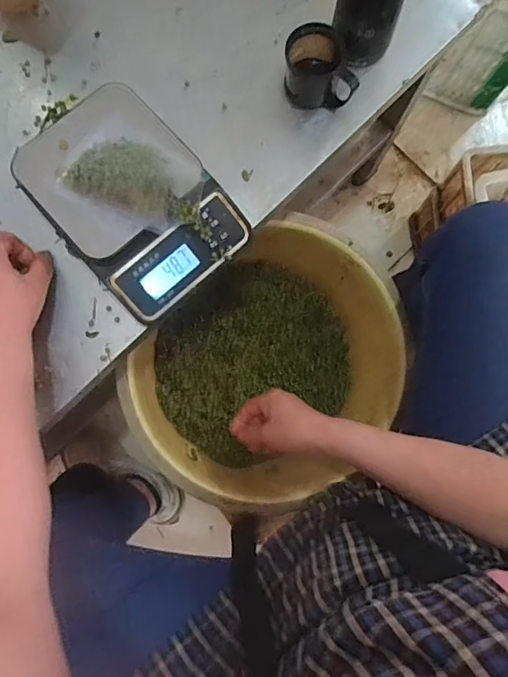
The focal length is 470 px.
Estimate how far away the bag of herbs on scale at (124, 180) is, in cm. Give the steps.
Edges: (60, 177), (202, 222)
True size ≈ 13.8 cm
Size in the image = √((202 − 60)² + (222 − 177)²) = 149 px
Depth = focal length × true size / size in the image = 470 × 13.8 / 149 = 43.5 cm
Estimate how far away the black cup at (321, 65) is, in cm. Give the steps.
Edges: (317, 22), (317, 109)
True size ≈ 9.4 cm
Size in the image = 109 − 22 = 87 px
Depth = focal length × true size / size in the image = 470 × 9.4 / 87 = 50.8 cm
